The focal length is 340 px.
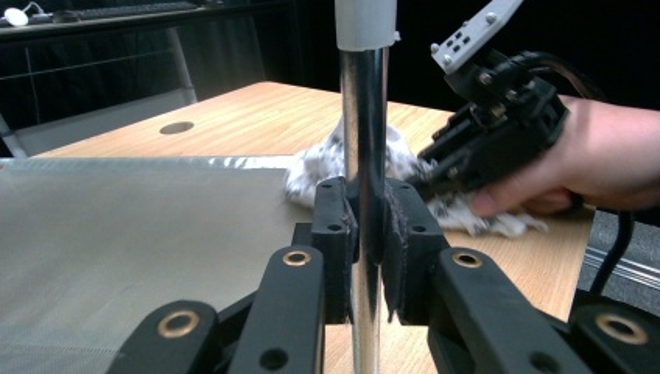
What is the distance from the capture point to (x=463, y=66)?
0.702 ft

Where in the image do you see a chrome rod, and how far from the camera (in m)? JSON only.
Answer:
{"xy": [363, 117], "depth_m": 0.081}

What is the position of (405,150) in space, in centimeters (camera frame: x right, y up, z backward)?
(5.9, 2.9, -26.9)

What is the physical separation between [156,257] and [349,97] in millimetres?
247

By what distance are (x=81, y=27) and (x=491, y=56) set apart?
4.061 feet

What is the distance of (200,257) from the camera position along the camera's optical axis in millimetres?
263

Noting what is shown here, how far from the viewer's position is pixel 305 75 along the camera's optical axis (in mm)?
1501

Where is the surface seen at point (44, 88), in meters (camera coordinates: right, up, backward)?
(-1.249, 0.433, -1.462)

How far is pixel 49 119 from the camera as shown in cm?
150.2

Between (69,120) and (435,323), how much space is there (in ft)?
6.202

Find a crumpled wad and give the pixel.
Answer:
(388,156)

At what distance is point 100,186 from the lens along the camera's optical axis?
0.371 m

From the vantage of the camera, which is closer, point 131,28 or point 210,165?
point 210,165

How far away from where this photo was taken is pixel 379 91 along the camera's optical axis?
7.9 cm

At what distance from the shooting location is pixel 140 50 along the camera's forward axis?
5.205 ft

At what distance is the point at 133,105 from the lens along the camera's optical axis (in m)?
1.634

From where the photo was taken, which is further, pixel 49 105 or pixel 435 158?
pixel 49 105

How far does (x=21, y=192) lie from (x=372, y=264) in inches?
17.69
